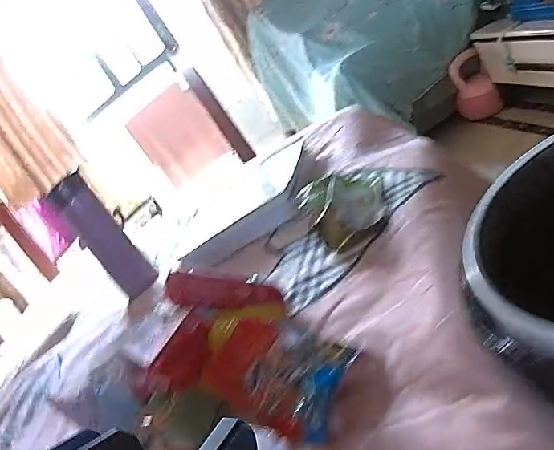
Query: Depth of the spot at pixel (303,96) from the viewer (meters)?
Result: 2.125 m
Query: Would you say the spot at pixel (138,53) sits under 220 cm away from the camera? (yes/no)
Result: no
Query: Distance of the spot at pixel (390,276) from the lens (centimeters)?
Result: 31.0 cm
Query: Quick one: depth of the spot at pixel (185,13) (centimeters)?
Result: 253.0 cm
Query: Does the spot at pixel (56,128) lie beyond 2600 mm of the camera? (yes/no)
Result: yes
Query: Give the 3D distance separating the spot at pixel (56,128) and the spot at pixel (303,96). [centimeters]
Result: 255.2 cm
